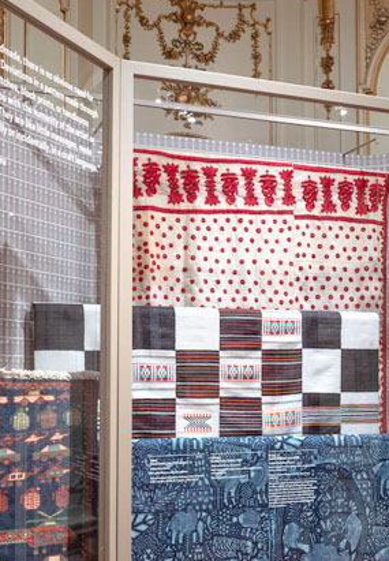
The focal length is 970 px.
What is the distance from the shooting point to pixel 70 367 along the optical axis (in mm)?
2375

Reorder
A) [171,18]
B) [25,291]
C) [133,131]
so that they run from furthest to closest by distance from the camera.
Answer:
[171,18] > [133,131] > [25,291]

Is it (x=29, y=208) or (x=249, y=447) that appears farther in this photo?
(x=249, y=447)

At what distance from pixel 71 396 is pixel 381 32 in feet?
8.79

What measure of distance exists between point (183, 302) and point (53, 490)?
2.33 ft

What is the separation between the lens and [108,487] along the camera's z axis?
8.17 feet

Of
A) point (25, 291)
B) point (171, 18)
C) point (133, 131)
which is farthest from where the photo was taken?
point (171, 18)

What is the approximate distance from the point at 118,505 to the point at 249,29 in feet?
8.77

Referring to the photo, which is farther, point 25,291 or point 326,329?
point 326,329

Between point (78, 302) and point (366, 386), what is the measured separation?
0.99 metres

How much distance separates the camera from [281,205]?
115 inches

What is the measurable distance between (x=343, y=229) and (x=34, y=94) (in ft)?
3.58

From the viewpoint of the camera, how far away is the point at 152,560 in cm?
268

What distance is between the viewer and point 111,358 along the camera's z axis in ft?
8.29

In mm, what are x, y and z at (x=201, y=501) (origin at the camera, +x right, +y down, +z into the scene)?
(20, 632, 2743)

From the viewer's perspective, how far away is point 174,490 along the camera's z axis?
272cm

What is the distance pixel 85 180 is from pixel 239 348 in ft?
2.21

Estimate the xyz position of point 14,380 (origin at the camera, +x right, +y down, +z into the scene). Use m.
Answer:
(-0.40, 0.23, 2.19)

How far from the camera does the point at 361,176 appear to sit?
9.95 ft

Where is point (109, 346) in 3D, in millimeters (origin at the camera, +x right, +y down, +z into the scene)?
(-218, 172, 2527)

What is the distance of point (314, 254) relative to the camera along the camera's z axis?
2.93 metres

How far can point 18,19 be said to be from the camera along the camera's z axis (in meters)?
2.24
